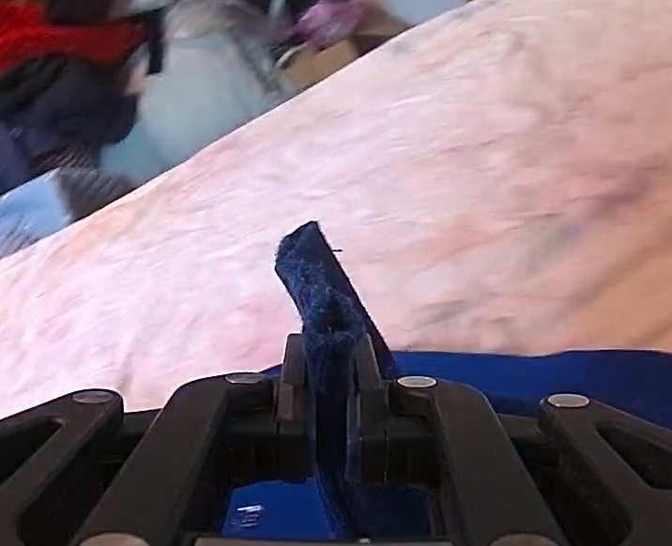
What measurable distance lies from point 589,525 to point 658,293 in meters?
0.15

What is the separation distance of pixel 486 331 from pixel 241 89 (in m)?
1.64

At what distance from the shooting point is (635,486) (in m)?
0.07

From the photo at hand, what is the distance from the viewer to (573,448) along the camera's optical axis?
0.263 feet

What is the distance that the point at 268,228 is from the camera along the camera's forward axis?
0.40 meters

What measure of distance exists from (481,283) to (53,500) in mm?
206

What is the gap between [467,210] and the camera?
0.30 metres

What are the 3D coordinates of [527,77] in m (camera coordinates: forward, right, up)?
(0.379, 0.111, 0.110)

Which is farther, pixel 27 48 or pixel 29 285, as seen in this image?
pixel 27 48

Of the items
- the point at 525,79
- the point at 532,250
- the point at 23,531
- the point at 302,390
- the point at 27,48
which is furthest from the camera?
the point at 27,48

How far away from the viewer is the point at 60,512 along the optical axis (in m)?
0.07

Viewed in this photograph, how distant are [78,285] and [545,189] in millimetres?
338

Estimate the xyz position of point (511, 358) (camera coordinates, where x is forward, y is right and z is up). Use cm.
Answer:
(21.3, 5.4, -2.7)

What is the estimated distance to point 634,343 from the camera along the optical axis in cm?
19.5

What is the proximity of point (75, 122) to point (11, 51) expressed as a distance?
0.815ft

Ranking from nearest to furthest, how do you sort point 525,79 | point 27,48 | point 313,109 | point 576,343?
point 576,343 < point 525,79 < point 313,109 < point 27,48

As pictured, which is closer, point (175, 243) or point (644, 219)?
point (644, 219)

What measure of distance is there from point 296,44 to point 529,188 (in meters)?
1.74

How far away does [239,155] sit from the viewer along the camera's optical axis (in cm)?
52.1

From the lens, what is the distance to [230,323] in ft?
1.09

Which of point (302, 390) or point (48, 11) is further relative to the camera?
point (48, 11)

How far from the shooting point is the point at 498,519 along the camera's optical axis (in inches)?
2.61

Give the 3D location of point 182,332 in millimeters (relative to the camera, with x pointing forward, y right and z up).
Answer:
(346, -77, -31)
